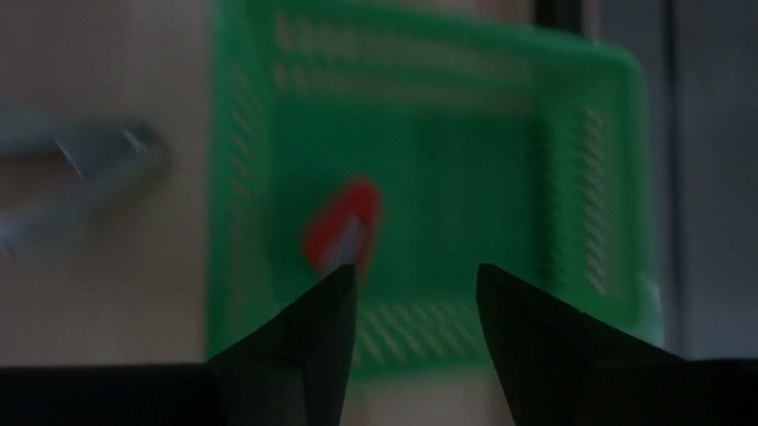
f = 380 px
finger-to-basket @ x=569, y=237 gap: 9.0 cm.
